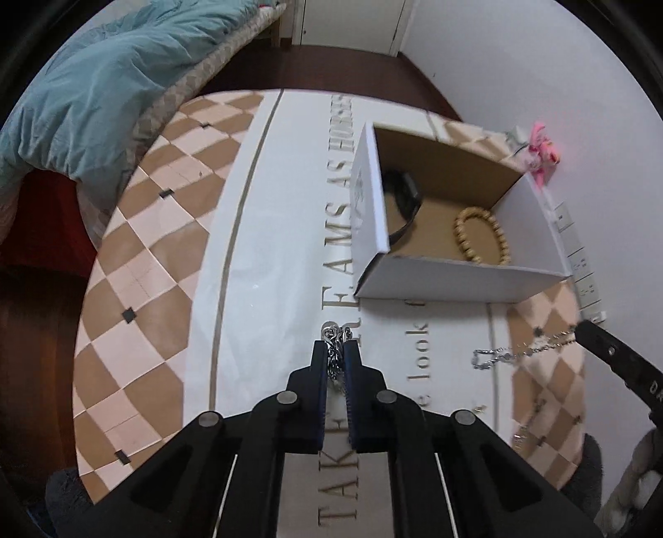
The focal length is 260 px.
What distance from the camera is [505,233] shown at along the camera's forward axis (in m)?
0.227

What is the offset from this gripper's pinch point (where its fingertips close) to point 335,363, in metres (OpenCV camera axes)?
(0.001, 0.010, 0.002)

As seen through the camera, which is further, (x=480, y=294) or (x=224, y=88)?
(x=224, y=88)

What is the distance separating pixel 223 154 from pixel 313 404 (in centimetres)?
25.2

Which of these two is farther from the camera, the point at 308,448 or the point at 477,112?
the point at 477,112

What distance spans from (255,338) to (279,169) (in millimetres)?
159

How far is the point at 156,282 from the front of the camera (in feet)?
0.547

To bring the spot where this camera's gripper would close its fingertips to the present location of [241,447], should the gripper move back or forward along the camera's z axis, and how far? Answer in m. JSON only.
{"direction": "back", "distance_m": 0.074}

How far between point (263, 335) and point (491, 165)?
0.249 meters

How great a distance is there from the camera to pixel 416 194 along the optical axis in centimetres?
19.2

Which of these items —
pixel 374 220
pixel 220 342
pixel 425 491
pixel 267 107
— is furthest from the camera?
pixel 267 107

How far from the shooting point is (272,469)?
5.0 cm

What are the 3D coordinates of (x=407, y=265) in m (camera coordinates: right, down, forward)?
(0.039, -0.009, 0.132)

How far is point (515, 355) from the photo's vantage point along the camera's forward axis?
18.7 cm

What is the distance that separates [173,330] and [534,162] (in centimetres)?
99.6

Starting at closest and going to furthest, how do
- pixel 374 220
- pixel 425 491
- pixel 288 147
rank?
1. pixel 425 491
2. pixel 374 220
3. pixel 288 147

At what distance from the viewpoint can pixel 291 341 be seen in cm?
16.8

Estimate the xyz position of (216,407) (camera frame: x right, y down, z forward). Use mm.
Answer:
(-78, 84, 143)

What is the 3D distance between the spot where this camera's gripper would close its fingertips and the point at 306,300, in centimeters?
5.8

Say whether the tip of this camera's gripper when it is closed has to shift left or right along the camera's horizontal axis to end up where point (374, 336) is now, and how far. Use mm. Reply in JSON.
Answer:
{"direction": "right", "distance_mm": 30}

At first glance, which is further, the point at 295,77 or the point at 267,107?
the point at 295,77

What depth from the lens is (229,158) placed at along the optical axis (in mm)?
224

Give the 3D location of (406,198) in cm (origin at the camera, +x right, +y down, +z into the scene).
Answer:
(6.2, -7.0, 20.0)

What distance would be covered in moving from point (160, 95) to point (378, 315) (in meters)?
0.469

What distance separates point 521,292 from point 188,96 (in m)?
0.622

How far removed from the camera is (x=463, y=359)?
180 millimetres

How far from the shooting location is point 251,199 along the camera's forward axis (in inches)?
8.16
